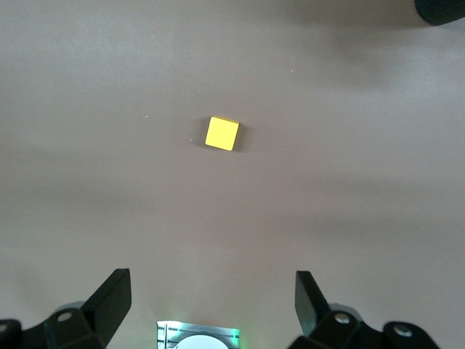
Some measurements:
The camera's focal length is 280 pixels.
Please work out how wide the small bright yellow block is. Reply in plain English. -> Edge to edge, the small bright yellow block spans 48 mm.
